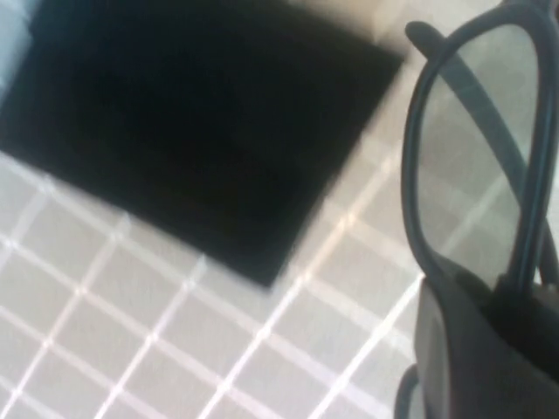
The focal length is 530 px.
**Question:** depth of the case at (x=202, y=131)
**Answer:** 27.1 cm

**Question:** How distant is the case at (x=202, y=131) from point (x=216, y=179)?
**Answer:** 2.5 cm

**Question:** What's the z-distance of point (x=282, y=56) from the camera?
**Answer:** 26.0 cm

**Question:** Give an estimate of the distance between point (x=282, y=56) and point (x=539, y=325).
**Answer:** 19.4 cm

